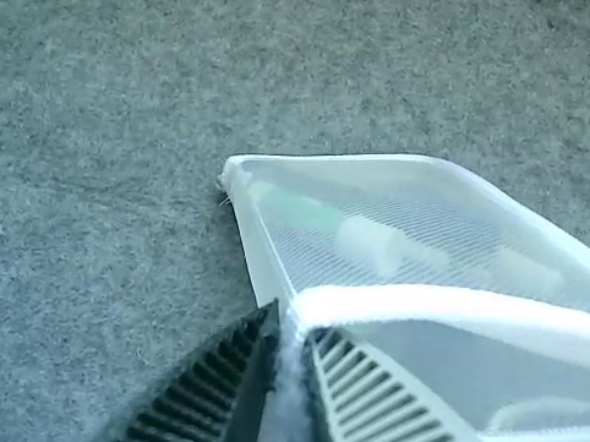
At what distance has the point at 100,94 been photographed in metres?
0.324

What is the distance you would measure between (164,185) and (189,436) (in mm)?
234

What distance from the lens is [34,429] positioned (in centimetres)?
27.7

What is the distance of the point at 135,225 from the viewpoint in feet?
1.000

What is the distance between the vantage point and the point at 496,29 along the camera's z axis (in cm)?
33.8

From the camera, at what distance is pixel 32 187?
1.017ft

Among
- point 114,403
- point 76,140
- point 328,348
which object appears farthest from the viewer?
point 76,140

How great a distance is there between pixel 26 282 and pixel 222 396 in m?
0.235

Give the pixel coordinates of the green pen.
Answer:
(321, 218)

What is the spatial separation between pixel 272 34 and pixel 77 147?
0.131m

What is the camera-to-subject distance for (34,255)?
30.0 centimetres

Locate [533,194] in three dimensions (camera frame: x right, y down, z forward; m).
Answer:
(0.134, -0.015, 0.311)

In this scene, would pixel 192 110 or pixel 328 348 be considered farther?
pixel 192 110

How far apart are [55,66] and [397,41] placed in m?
0.201

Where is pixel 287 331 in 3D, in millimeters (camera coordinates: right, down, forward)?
(-2, 25, 126)

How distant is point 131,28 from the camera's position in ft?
1.100

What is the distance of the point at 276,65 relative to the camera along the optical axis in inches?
13.00

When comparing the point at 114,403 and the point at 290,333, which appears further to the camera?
the point at 114,403
